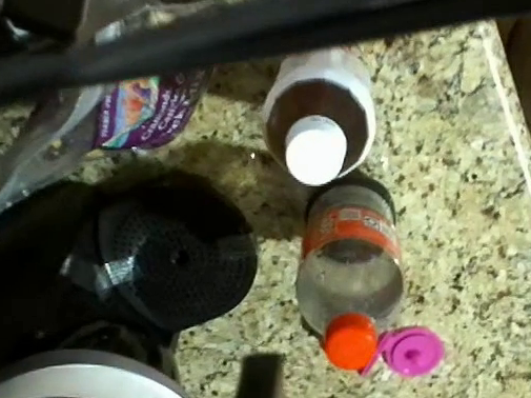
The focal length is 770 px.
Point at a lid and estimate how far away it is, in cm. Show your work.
Pixel: (350, 332)
Edge pixels: (349, 313), (349, 370)
Size in the image = 370 - 313 = 57 px
Physical size: about 3.2 cm
Depth = focal length * physical size / size in the image = 770 * 3.2 / 57 = 43.2 cm
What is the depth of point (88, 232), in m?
0.61
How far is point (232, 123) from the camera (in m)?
0.60
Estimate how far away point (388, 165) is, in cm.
61.6
